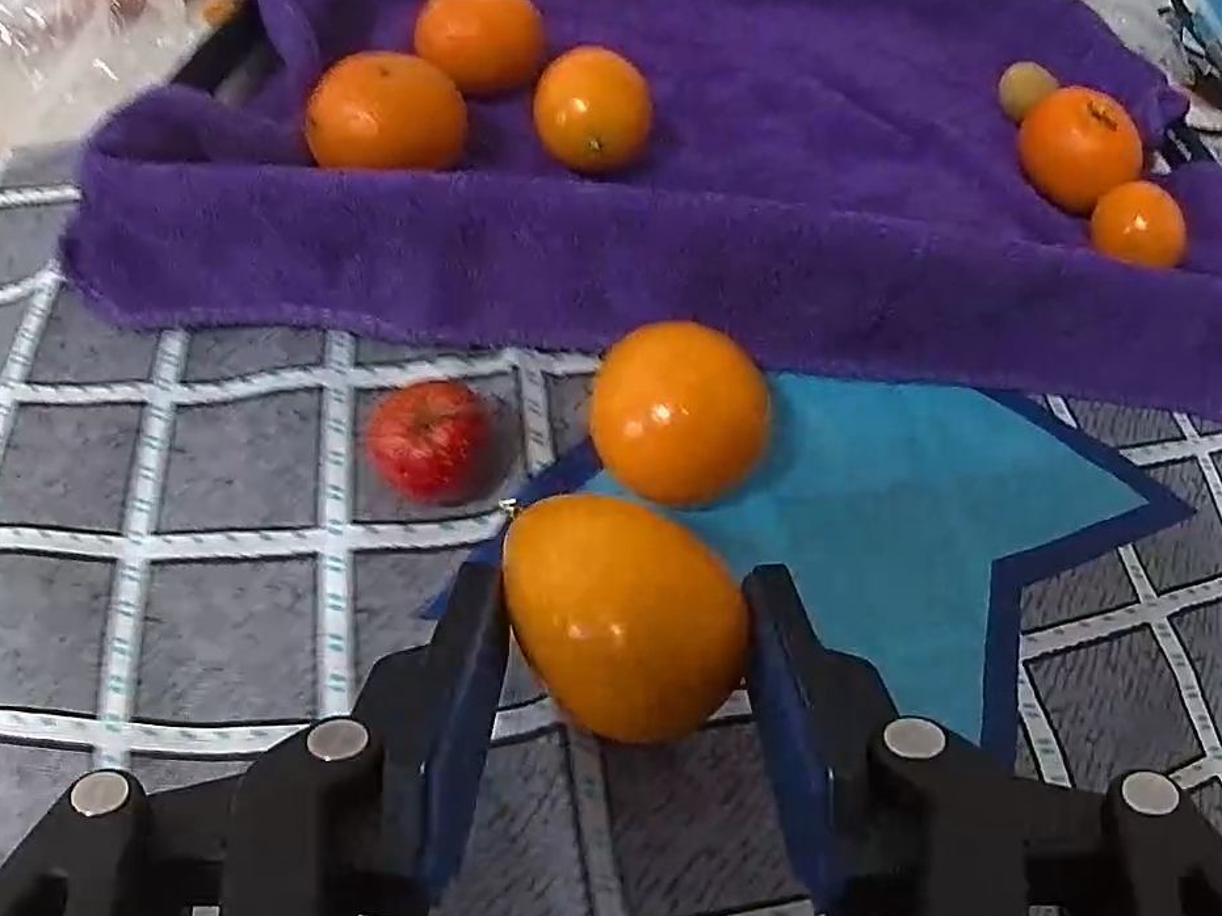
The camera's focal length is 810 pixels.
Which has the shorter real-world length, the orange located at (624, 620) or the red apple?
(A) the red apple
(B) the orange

(A) the red apple

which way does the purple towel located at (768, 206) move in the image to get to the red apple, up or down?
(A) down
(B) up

(A) down

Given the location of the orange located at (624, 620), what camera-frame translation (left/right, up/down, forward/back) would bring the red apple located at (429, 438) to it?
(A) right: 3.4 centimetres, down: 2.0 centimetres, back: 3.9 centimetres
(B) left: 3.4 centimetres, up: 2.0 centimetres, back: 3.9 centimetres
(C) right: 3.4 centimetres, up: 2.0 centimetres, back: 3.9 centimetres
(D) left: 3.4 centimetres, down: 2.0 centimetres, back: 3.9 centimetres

(A) right: 3.4 centimetres, down: 2.0 centimetres, back: 3.9 centimetres

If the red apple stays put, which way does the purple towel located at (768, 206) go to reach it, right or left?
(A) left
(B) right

(A) left

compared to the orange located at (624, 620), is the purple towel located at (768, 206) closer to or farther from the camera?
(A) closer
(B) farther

(B) farther

